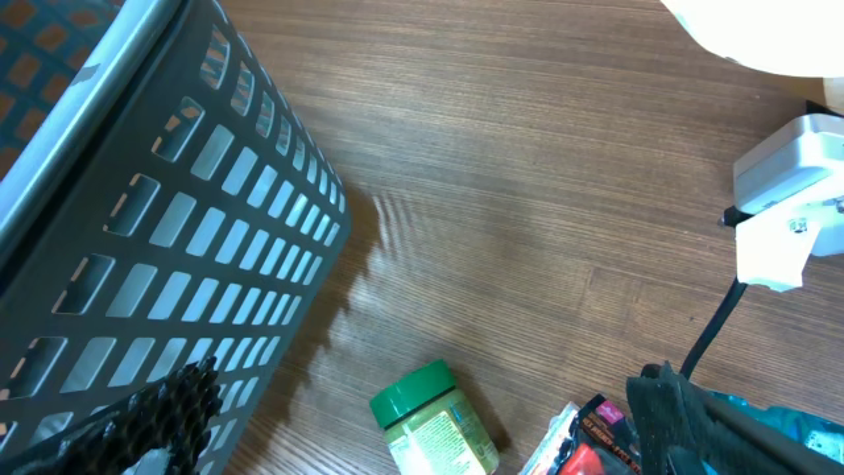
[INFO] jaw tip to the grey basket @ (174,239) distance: 15.9 cm.
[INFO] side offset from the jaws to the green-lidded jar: 1.3 cm right.
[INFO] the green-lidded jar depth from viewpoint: 28.0 cm.
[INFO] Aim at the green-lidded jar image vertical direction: Down.
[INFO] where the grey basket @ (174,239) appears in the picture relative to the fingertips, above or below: Above.
